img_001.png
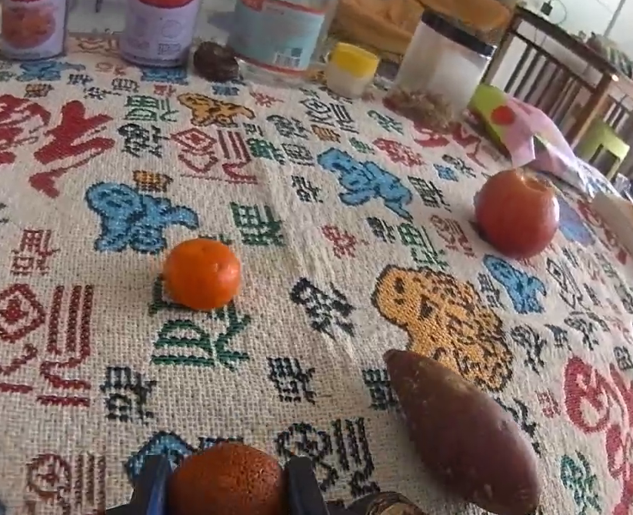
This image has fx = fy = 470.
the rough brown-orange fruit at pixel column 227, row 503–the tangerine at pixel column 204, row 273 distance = 11.6 cm.
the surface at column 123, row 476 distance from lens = 14.0 cm.
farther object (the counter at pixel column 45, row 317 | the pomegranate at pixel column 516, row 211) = The pomegranate.
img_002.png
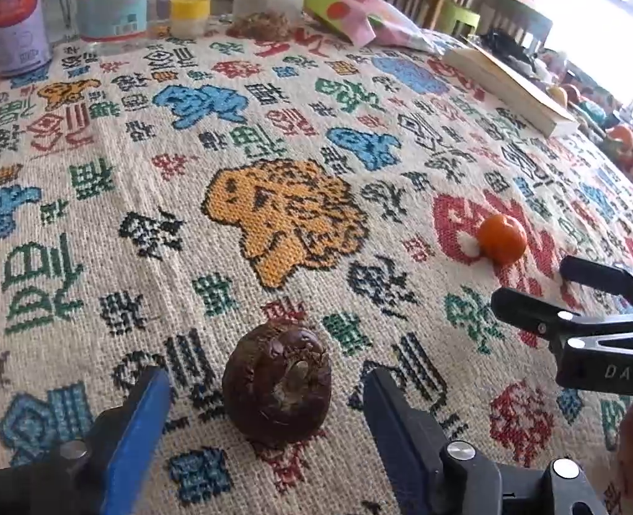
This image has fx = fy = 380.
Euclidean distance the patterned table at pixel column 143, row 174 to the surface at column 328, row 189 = 11.2 cm.
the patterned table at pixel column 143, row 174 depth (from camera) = 20.6 cm.
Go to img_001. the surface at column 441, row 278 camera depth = 29.3 cm.
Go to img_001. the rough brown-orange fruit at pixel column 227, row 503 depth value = 9.2 cm.
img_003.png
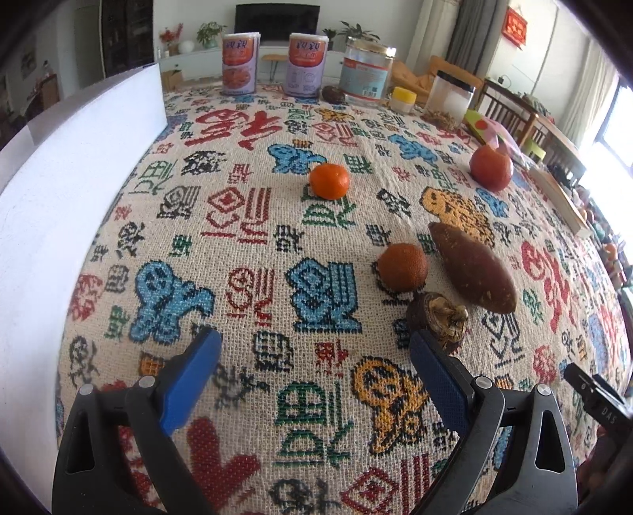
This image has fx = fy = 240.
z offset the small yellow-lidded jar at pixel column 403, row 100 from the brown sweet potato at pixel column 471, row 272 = 22.1 cm.
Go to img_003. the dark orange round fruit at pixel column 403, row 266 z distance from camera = 14.0 cm.
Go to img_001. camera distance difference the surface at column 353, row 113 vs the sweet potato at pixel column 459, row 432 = 26.6 cm.
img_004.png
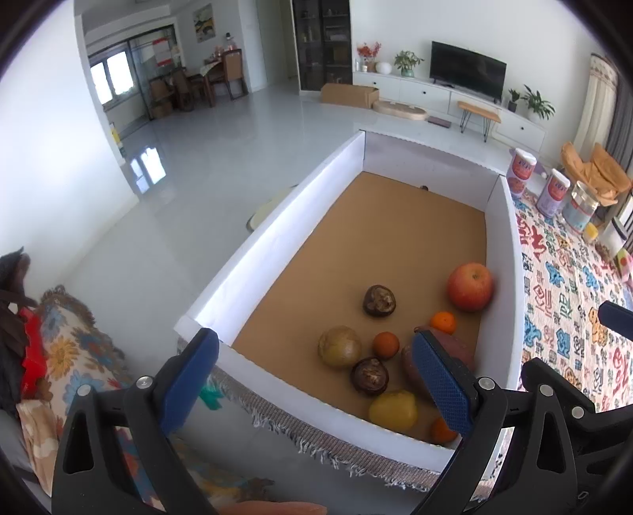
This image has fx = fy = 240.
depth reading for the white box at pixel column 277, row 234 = 29.8 cm.
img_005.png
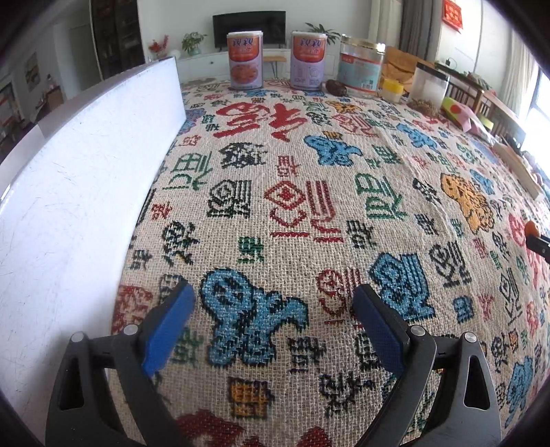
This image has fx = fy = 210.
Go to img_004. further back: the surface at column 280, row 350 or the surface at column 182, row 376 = The surface at column 280, row 350.
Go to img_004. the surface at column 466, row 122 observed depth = 195.9 cm.
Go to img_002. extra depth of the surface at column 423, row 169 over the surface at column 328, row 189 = 3.7 cm.
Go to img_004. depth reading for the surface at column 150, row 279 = 108.1 cm.
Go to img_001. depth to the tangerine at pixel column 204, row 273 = 19.5 cm.
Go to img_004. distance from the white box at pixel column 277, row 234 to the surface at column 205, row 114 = 359.9 cm.
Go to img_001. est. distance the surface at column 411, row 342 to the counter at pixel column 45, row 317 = 17.6 cm.
